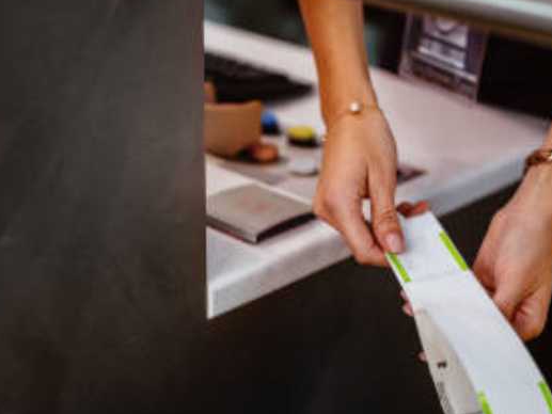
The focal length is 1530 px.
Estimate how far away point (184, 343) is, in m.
1.34
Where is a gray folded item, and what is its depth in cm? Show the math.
Location: (255, 212)
Edge pixels: (206, 210), (312, 215)
Size in the image = √((312 - 206)² + (215 - 210)²) = 106 px
True size ≈ 9.9 cm
Distance = focal length · true size / size in the image = 1530 · 9.9 / 106 = 142.9 cm
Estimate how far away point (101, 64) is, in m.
1.19
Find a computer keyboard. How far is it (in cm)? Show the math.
Location: (249, 81)
Edge pixels: (206, 70), (308, 92)
Size in the image = √((308 - 206)² + (92 - 70)²) = 104 px
True size ≈ 11.8 cm
Distance = focal length · true size / size in the image = 1530 · 11.8 / 104 = 173.6 cm
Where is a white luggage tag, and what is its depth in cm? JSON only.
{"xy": [476, 352], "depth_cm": 118.9}
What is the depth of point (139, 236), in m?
1.27
